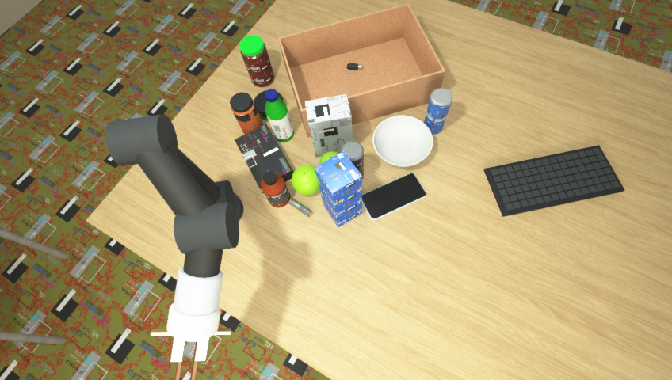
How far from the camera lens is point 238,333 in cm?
159.7

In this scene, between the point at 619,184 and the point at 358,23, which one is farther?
the point at 358,23

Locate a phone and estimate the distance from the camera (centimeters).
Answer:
(393, 196), 96.2 centimeters

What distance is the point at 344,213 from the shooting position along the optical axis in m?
0.89

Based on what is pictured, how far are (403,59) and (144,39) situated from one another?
1.89m

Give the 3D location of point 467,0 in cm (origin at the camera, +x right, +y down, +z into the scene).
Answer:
(79.3, -114.0, 231.2)

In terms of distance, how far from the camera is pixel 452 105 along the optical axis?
107.5cm

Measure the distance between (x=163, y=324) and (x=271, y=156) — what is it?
1.07 metres

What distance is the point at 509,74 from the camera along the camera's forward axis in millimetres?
1107

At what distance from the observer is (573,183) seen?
36.95 inches

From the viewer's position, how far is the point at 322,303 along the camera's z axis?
0.87 m

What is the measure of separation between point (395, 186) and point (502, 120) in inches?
14.01

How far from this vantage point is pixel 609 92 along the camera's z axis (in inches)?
41.79

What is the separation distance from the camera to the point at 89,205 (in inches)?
74.44

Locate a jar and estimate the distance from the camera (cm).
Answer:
(257, 60), 104.1 cm

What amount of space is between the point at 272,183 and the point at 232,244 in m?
0.31

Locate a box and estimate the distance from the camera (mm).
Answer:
(263,154), 1001 mm

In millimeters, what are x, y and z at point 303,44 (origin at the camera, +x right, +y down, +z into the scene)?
(-94, -416, 1100)

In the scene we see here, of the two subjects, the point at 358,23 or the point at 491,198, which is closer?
the point at 491,198

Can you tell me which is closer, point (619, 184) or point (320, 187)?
point (320, 187)
